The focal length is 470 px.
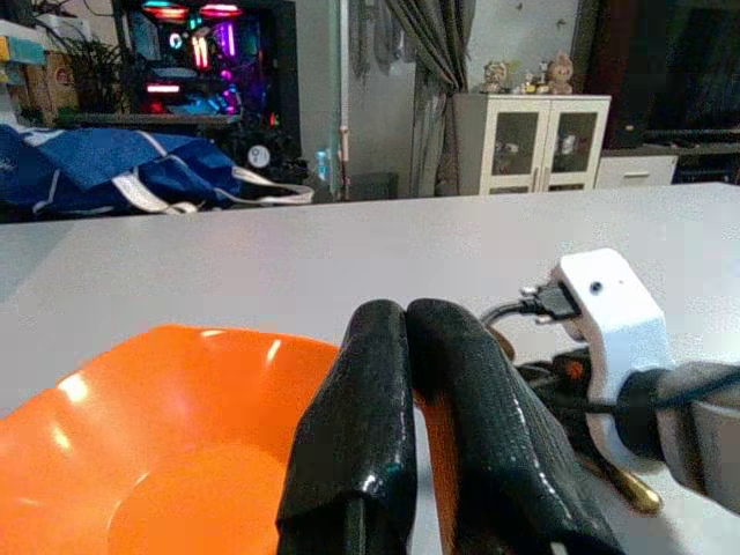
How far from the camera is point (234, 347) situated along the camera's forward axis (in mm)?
285

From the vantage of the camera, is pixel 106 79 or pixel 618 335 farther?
pixel 106 79

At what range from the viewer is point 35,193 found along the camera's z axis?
715mm

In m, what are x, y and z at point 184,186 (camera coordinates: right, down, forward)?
(-0.323, -0.154, 0.799)

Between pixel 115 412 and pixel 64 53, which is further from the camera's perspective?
pixel 64 53

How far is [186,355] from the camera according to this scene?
0.28 m

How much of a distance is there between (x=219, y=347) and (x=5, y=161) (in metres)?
0.67

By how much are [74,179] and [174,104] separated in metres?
0.49

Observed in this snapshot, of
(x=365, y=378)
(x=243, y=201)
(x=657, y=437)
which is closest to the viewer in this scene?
(x=365, y=378)

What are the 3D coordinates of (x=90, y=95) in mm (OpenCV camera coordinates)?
(-674, -434, 1112)

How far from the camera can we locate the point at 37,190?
71.5cm

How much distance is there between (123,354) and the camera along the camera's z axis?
0.26 meters

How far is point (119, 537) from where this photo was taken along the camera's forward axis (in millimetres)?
211

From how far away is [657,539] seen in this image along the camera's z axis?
0.21 metres

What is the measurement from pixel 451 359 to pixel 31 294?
1.671 ft

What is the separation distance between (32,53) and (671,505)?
1.08 m

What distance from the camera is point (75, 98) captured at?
1.06 m

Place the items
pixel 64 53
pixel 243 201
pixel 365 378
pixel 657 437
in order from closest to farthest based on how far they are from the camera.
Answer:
pixel 365 378
pixel 657 437
pixel 243 201
pixel 64 53

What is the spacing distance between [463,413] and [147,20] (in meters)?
1.26

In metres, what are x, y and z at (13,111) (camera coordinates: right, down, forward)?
(-0.650, -0.299, 0.842)

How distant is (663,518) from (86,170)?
31.90 inches

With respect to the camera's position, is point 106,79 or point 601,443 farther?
point 106,79

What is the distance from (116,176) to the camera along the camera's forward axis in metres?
0.73
